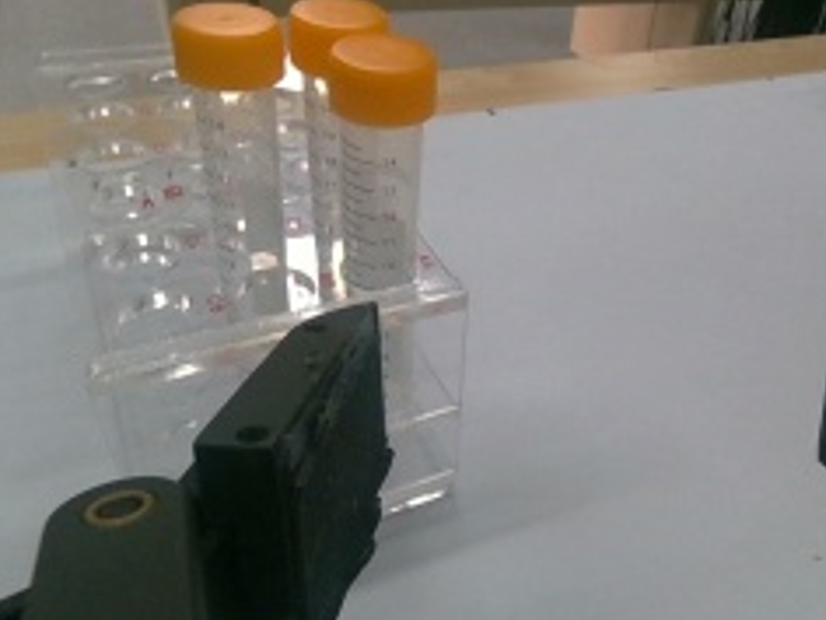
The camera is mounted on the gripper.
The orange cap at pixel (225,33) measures 2.0 cm across.
